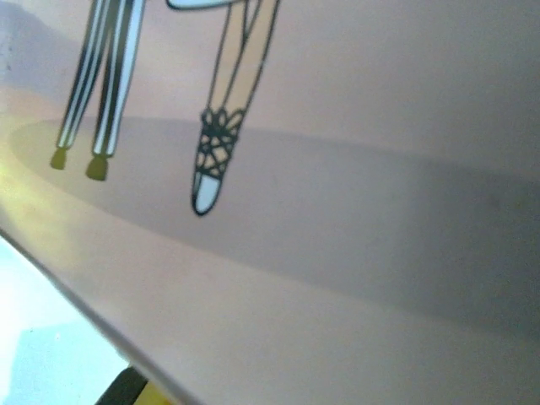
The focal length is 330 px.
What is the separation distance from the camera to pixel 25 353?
0.894 feet

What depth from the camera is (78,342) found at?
219 mm

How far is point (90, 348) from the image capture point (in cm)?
20.9

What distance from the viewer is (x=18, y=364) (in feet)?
0.915

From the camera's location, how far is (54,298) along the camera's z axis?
0.250 m

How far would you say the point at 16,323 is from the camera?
294 mm

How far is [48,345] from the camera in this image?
248 mm

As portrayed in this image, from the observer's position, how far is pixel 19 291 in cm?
29.7

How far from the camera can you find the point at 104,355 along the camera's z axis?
0.198m
